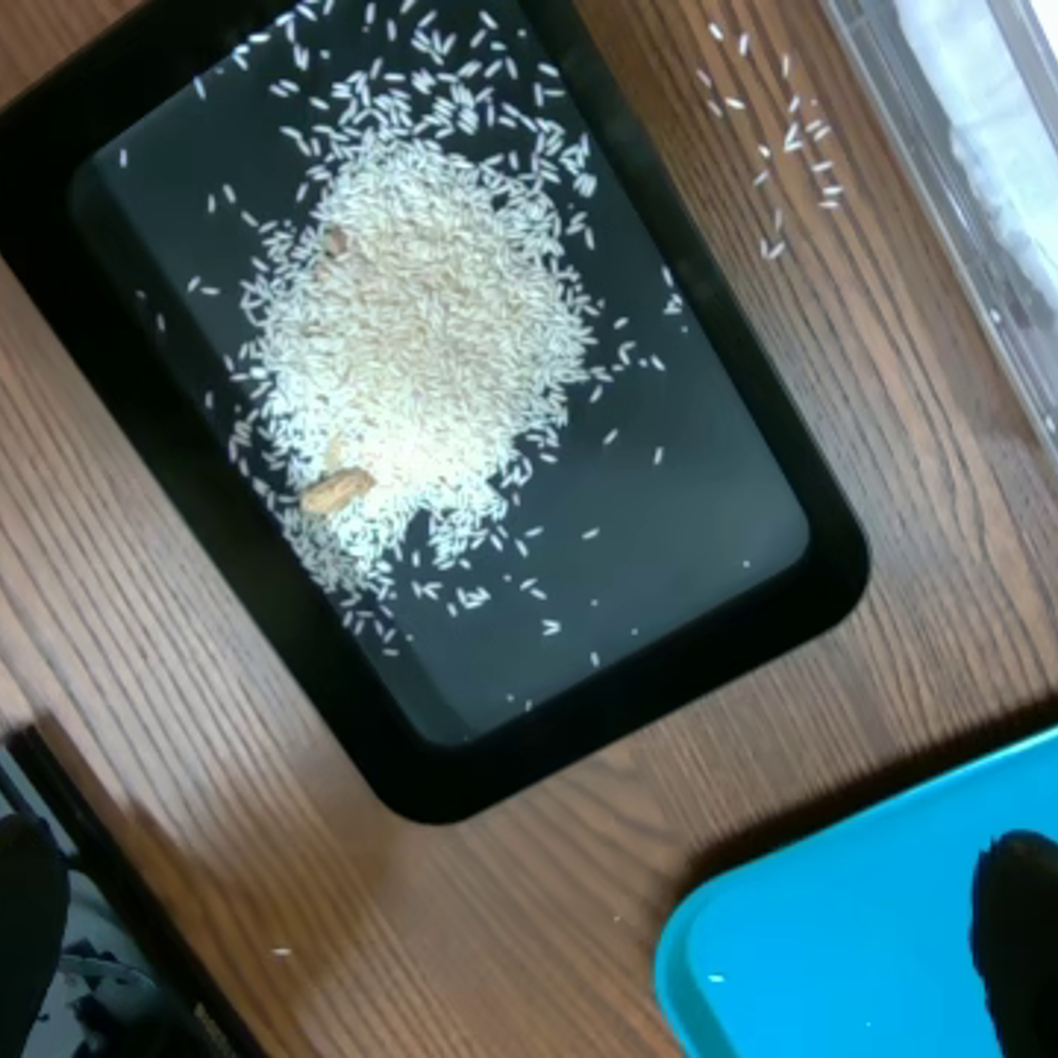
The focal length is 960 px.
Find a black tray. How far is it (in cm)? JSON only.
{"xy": [724, 589], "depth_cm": 34.8}
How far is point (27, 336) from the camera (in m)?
0.34
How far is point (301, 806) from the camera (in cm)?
38.1
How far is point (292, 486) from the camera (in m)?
0.35
